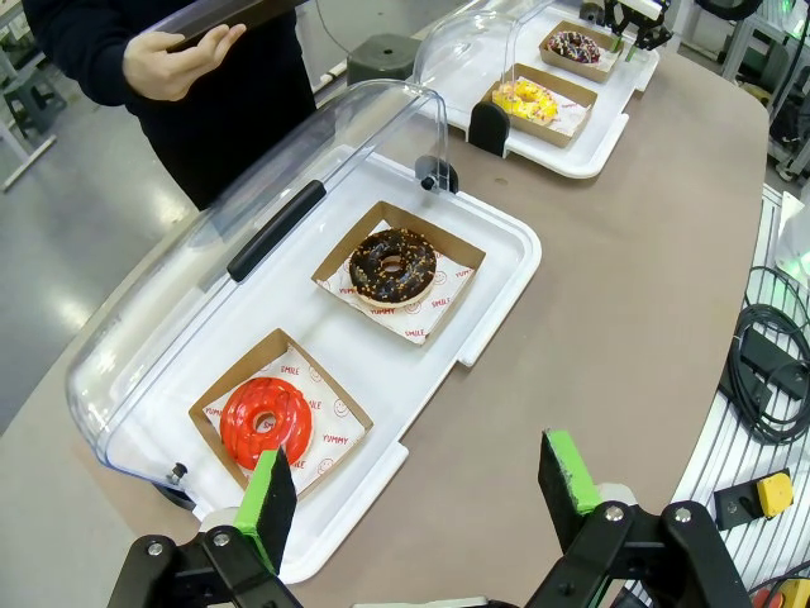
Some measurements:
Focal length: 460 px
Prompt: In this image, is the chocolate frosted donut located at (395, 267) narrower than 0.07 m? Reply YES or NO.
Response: NO

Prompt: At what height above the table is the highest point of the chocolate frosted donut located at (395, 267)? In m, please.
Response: around 0.037 m

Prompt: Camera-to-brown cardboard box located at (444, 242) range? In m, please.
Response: around 0.509 m

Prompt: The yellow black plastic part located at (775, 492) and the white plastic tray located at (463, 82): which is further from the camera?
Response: the white plastic tray

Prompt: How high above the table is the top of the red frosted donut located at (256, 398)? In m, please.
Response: around 0.044 m

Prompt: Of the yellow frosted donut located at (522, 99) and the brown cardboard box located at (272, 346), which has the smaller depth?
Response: the brown cardboard box

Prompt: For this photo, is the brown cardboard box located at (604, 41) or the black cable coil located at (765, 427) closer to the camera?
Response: the black cable coil

